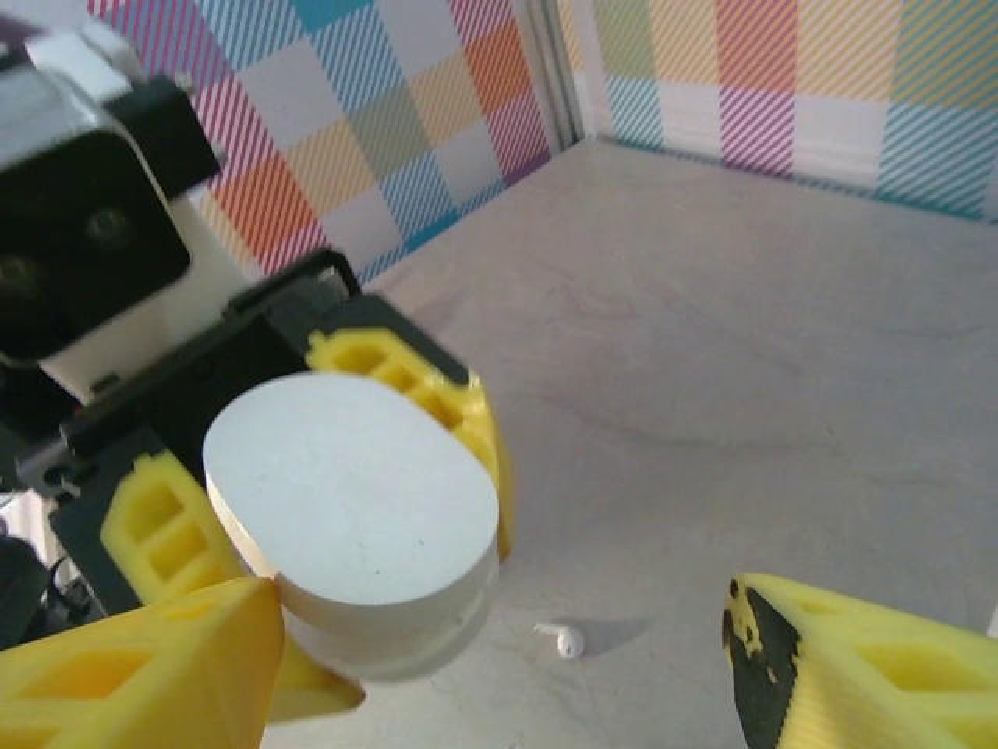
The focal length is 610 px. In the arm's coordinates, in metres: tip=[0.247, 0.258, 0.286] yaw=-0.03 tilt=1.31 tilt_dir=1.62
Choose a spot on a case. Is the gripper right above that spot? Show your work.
Case: at (351, 492)
Where the gripper would land: (501, 607)
Gap right in the image ~ -0.022 m
Gap up in the image ~ 0.016 m
Image right, in the arm's axes = (cos(yaw), sin(yaw)) = (cos(-0.03), sin(-0.03)) = (1.000, -0.030)
Image up, in the arm's axes = (-sin(yaw), cos(yaw)) = (0.030, 1.000)
Move = gap right * image right + gap up * image up = -0.022 * (1.000, -0.030) + 0.016 * (0.030, 1.000) = (-0.022, 0.017) m
New position = tip + move = (0.247, 0.258) + (-0.022, 0.017) = (0.225, 0.275) m
Distance to move = sqrt((-0.022)**2 + 0.017**2) = 0.028 m
Lined up (within 0.02 m)? 0.028 >= 0.02, so no
